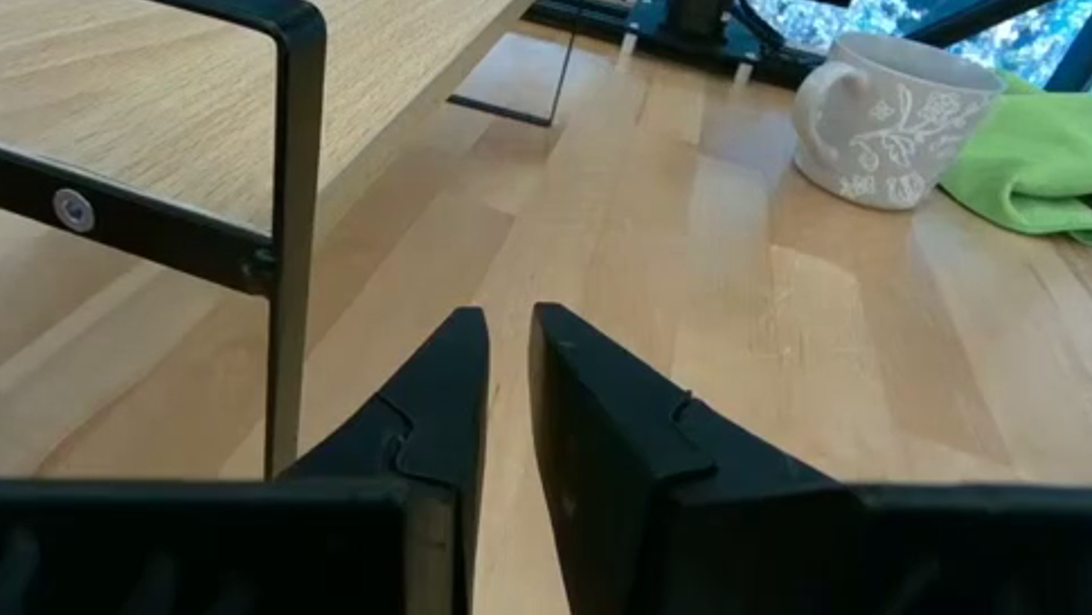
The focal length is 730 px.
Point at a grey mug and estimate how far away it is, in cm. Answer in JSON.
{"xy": [897, 97], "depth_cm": 45.9}
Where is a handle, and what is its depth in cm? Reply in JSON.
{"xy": [836, 73], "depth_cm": 48.1}
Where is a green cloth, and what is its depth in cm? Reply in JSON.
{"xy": [1057, 154], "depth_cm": 54.6}
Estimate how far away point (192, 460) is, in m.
0.255
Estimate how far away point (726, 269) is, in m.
0.416
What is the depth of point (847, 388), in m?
0.342
